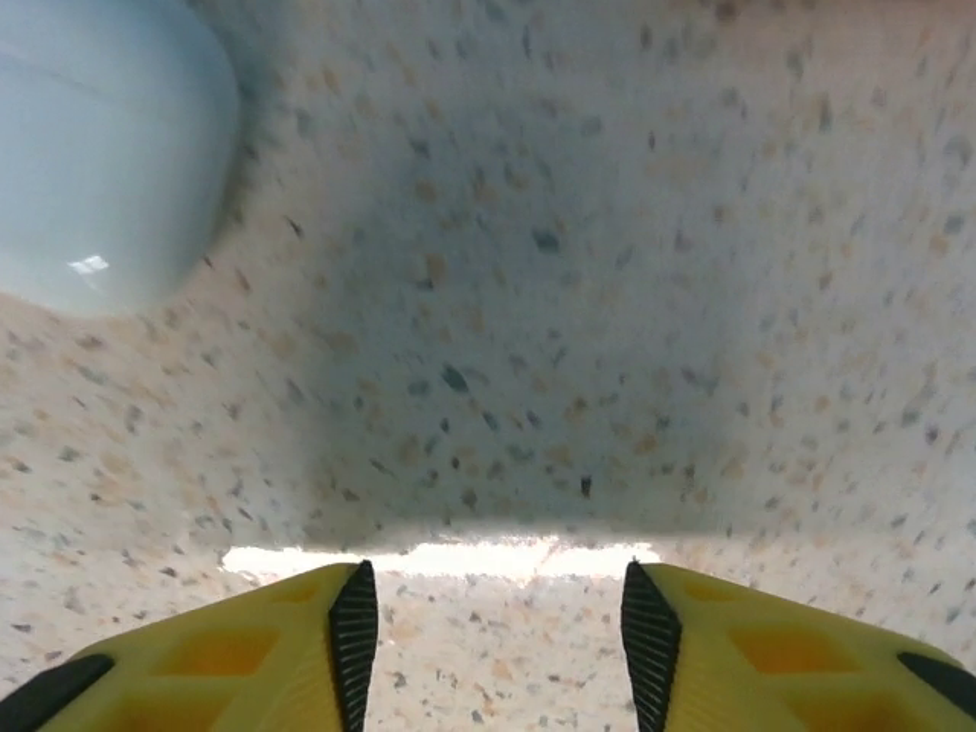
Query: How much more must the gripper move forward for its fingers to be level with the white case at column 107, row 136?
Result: 0.014 m
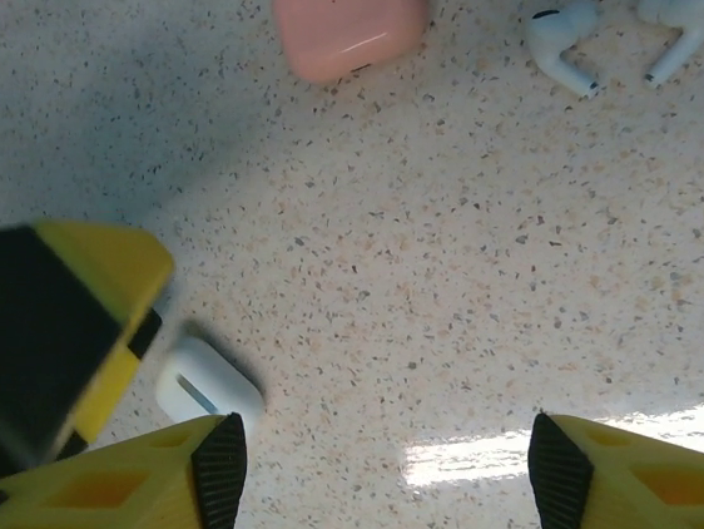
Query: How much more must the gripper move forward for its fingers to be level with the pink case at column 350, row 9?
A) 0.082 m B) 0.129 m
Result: B
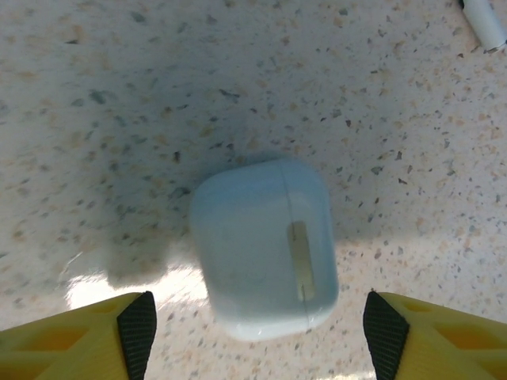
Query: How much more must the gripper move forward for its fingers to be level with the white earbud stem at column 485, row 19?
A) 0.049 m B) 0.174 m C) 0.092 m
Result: A
